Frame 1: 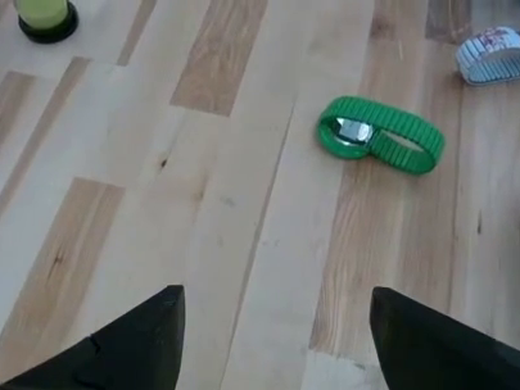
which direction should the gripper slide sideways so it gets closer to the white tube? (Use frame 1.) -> Right
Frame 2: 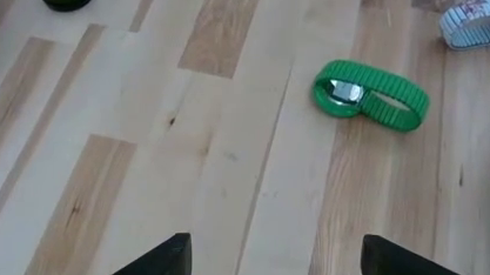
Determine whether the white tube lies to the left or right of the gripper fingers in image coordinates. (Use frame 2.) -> Right
